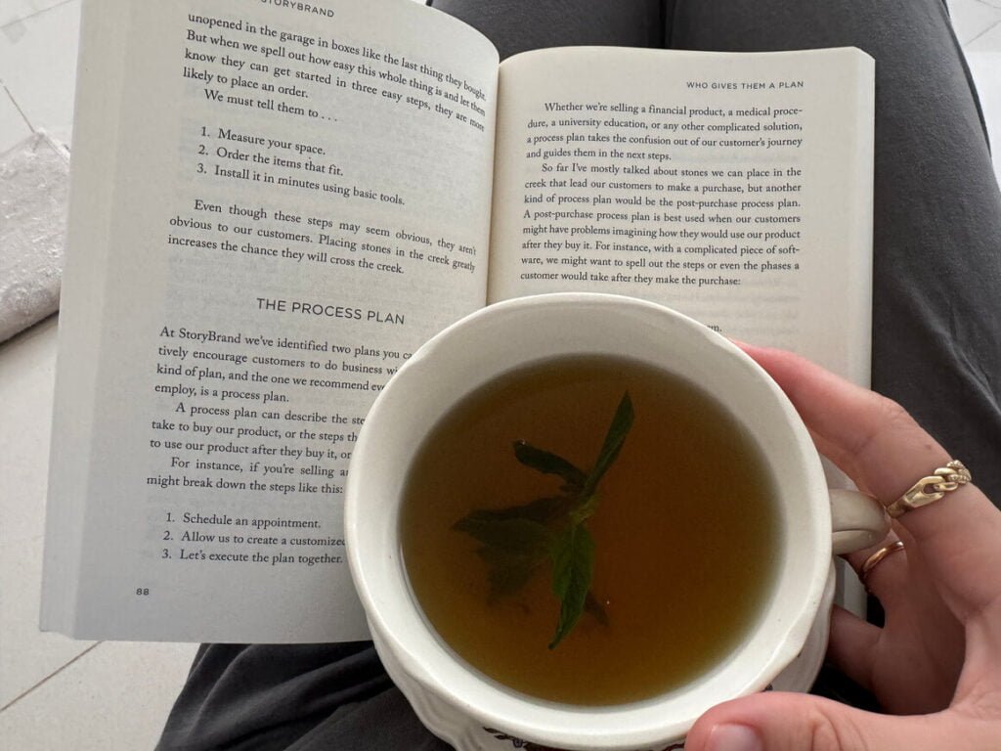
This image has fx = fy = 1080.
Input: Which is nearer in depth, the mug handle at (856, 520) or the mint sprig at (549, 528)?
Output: the mug handle
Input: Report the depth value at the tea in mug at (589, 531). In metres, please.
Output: 0.301 m
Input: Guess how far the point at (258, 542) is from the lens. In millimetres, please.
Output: 299 mm
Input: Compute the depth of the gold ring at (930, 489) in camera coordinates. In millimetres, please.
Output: 277 mm
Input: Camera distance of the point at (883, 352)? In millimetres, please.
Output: 326 mm
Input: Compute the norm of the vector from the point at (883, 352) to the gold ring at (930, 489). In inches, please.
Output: 2.4 in
